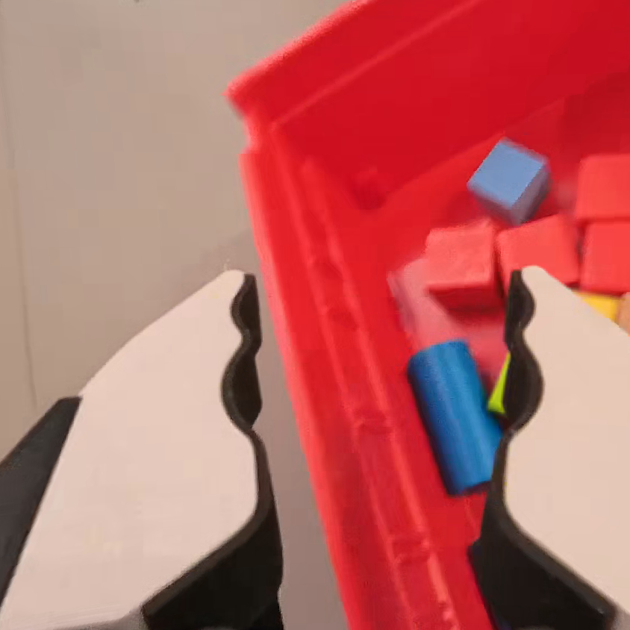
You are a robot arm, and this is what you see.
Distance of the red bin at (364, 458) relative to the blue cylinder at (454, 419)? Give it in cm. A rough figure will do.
5 centimetres
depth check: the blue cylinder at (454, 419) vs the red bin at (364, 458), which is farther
The blue cylinder
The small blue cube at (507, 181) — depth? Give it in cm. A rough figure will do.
26 centimetres
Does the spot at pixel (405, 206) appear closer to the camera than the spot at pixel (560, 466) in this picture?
No
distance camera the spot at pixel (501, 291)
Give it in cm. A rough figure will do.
26 centimetres
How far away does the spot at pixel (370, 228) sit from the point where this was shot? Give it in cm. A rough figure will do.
32 centimetres
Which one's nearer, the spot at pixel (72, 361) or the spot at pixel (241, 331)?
The spot at pixel (241, 331)
